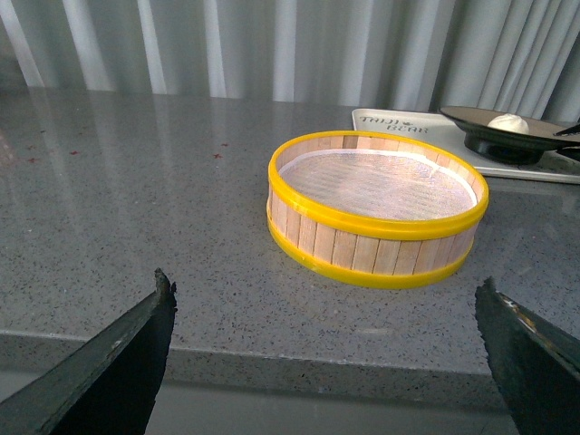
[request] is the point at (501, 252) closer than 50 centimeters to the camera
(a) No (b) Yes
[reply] b
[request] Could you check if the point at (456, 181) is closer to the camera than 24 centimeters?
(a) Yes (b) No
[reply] b
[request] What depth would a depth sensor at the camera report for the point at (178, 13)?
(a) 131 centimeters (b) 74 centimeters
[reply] b
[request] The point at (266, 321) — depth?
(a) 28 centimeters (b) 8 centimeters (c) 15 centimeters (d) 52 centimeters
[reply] a
